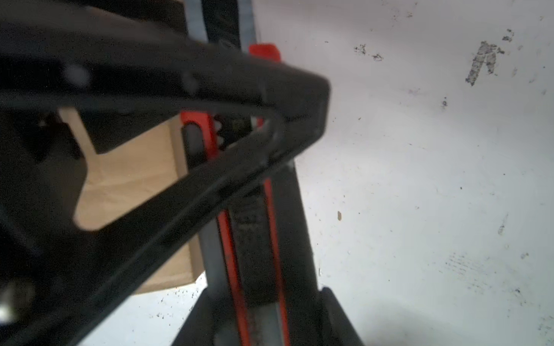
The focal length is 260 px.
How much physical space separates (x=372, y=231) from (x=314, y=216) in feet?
0.206

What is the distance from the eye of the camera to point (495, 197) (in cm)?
27.4

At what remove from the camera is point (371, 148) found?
28.2 centimetres

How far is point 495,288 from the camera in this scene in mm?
277

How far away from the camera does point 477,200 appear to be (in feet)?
0.904

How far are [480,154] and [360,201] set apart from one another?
130 mm

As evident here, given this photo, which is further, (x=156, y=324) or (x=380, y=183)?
(x=156, y=324)

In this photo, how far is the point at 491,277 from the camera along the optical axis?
27.7 centimetres

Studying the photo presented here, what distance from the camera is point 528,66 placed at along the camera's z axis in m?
0.267

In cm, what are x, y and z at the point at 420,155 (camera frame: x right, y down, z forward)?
(15.3, -1.8, 27.8)

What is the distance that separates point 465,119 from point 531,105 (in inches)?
2.54

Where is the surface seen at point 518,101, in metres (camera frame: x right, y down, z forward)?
(0.248, -0.070, 0.269)

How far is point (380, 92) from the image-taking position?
280 mm

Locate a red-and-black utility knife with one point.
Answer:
[250,222]

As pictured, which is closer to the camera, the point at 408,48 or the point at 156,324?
the point at 408,48

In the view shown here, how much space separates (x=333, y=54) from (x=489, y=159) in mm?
193

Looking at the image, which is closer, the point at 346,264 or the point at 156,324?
the point at 346,264

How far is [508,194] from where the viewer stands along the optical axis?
0.895 feet
